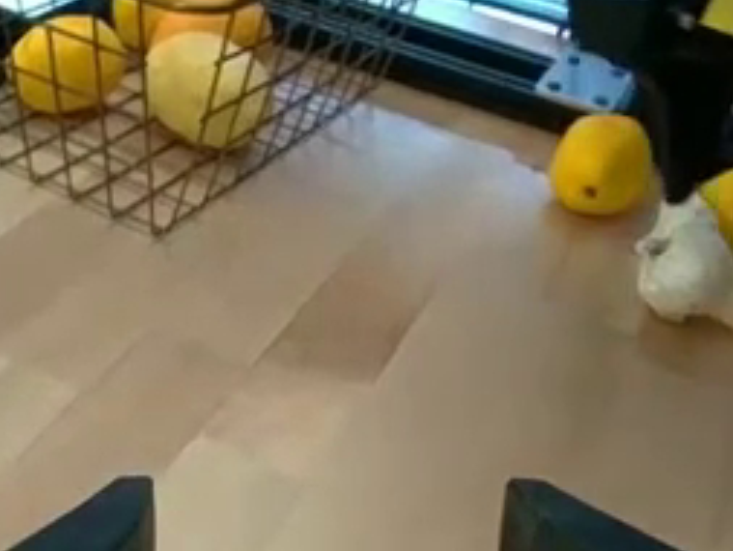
Q1. Quick one: depth of the spot at pixel (227, 311)? [inches]
A1. 16.1 inches.

Q2. Quick one: depth of the spot at pixel (693, 297)? [inches]
A2. 18.2 inches.

Q3. Quick one: depth of the spot at pixel (291, 129)? [inches]
A3. 22.0 inches.

Q4. Quick one: depth of the spot at pixel (592, 218)? [inches]
A4. 21.1 inches.

Q5. Quick one: depth of the spot at pixel (201, 355)? [inches]
A5. 15.1 inches.

Q6. Quick one: depth of the spot at pixel (392, 465)? [inches]
A6. 13.9 inches.

Q7. What's the range from the camera to the spot at pixel (685, 239)? [inches]
A7. 18.7 inches.

Q8. The spot at pixel (592, 218) is how far from the spot at pixel (392, 465)? [inches]
A8. 9.3 inches.

